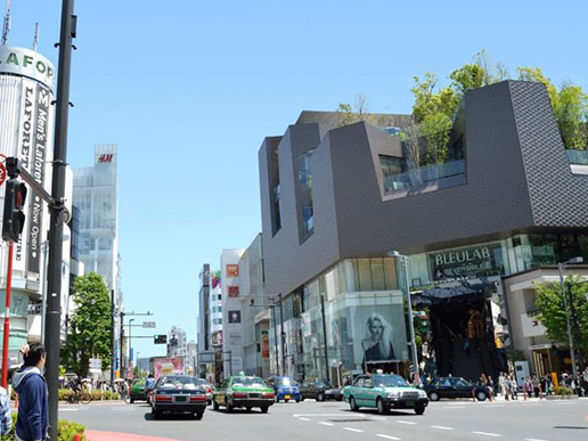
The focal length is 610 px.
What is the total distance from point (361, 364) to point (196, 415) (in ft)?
114

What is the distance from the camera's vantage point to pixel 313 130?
2904 inches

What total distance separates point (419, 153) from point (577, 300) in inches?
972

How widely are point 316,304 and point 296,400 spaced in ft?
93.5

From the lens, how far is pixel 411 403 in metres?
24.3

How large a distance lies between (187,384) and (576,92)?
57.1m

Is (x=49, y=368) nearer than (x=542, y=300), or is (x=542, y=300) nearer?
(x=49, y=368)

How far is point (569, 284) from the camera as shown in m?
44.0

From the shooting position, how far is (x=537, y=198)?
5291cm

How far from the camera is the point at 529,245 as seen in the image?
178ft

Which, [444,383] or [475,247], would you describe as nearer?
[444,383]

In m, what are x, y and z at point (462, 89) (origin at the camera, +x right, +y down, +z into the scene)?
(20.00, -15.60, 73.23)

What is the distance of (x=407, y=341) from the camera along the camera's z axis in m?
58.8

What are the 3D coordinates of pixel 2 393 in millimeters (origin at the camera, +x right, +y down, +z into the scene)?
(-2764, 1645, 5791)

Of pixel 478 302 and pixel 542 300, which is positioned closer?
pixel 542 300

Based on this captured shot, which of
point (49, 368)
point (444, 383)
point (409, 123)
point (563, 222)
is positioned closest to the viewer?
point (49, 368)

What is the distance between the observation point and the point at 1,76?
60.4m

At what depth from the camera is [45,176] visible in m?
58.8

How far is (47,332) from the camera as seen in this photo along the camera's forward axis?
307 inches

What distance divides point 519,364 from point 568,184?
655 inches

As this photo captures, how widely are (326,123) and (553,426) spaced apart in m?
63.0

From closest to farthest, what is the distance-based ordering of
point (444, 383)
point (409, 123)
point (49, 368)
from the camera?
point (49, 368), point (444, 383), point (409, 123)

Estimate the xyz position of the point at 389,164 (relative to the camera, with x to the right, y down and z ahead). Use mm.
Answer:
(9635, -5660, 62260)
